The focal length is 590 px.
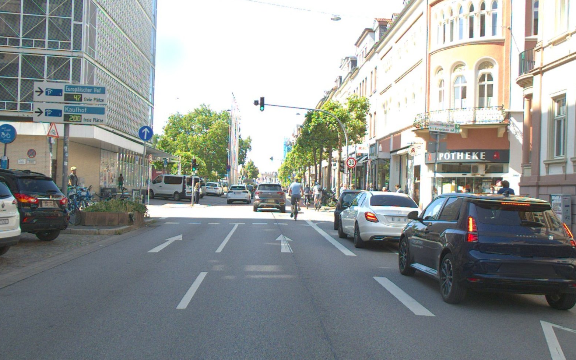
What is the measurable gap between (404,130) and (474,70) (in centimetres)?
967

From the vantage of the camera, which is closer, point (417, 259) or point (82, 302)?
point (82, 302)

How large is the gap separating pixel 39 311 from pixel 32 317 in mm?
267

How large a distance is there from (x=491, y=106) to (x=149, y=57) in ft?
131

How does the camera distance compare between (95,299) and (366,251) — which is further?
(366,251)

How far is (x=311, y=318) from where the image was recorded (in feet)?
22.2

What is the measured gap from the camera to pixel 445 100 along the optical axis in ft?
120

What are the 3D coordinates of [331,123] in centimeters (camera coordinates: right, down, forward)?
(329, -411, 4507)

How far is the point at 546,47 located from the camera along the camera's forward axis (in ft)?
73.4

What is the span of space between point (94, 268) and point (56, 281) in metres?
1.47

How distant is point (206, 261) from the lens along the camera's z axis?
11.6 meters

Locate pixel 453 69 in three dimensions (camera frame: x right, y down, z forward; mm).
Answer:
(10067, -6400, 36302)

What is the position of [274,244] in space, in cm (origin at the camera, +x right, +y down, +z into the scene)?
(-35, 156, 1493)

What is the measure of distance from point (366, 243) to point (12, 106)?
32.4 metres

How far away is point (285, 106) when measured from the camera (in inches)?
1492

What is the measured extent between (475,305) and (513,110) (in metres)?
28.5

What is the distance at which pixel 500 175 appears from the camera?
34.9 metres

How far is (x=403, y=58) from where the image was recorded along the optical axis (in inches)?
1790

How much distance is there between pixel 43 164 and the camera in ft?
124

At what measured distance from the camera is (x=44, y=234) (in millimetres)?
14510

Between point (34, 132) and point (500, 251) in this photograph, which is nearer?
point (500, 251)

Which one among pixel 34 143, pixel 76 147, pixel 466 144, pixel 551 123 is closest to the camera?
pixel 551 123

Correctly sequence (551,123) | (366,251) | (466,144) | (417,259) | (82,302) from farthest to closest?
(466,144), (551,123), (366,251), (417,259), (82,302)
